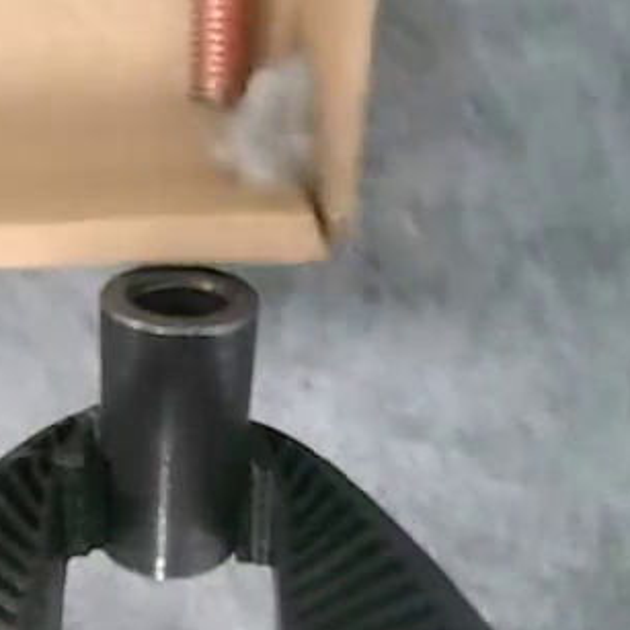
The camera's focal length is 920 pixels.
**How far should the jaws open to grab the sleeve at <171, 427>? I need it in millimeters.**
17 mm

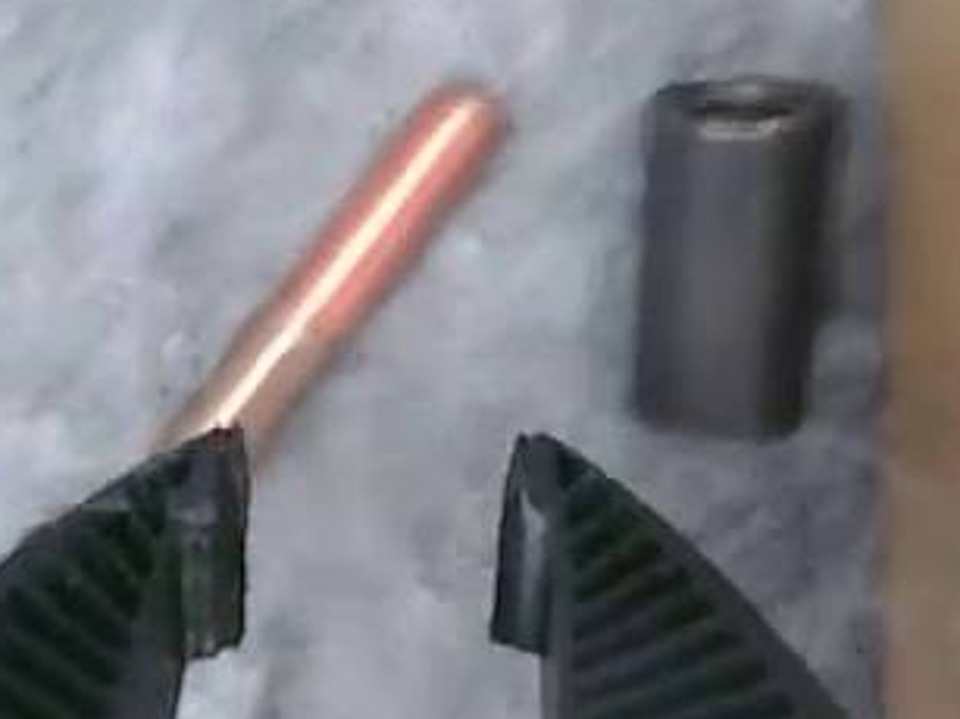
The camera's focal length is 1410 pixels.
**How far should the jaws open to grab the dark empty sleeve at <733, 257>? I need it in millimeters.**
19 mm

